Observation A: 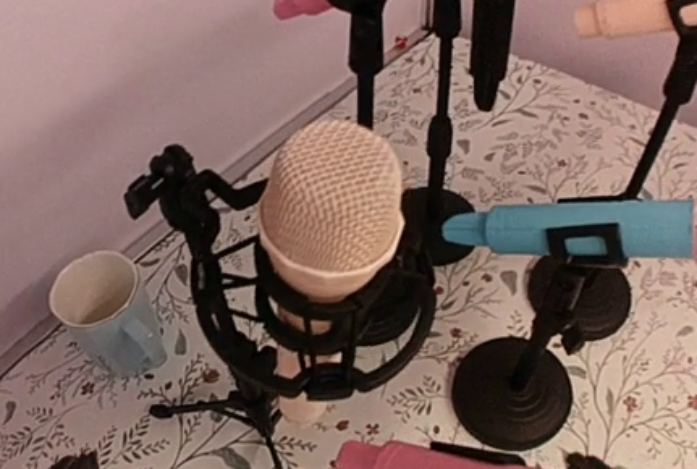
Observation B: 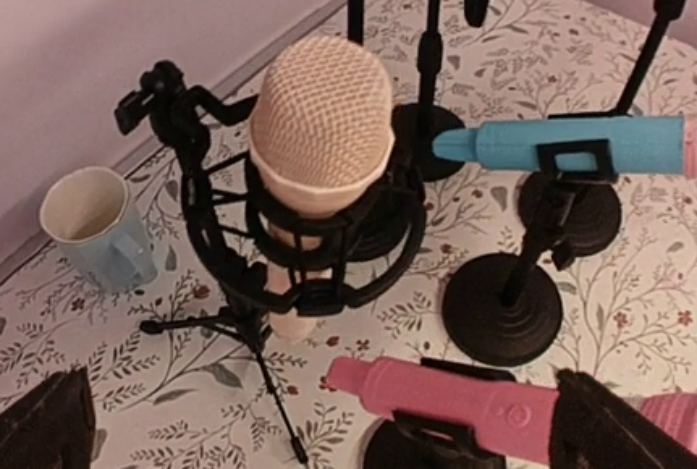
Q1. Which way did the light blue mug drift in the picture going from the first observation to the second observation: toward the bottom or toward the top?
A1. toward the top

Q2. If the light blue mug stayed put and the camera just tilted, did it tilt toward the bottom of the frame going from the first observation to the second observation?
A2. yes

